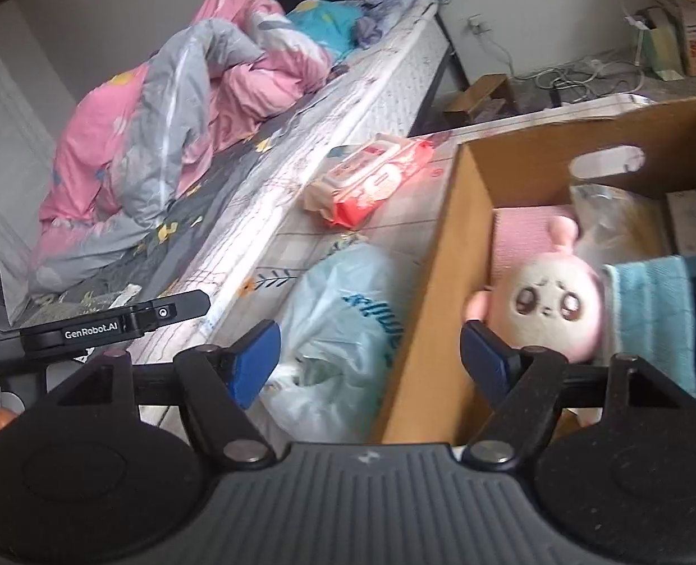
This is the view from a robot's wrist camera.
Q1. Quick one: how much further out is the spot at pixel <150, 53> than the spot at pixel <251, 183>? A rough figure will do.
A1. 155 centimeters.

Q2. Is the spot at pixel <557, 464> nearer than 10 centimeters to the camera or not?
A2. Yes.

Q3. how much further is the spot at pixel <114, 21> than the spot at pixel <356, 62> from the cam
A rough figure will do.
A3. 108 centimeters.

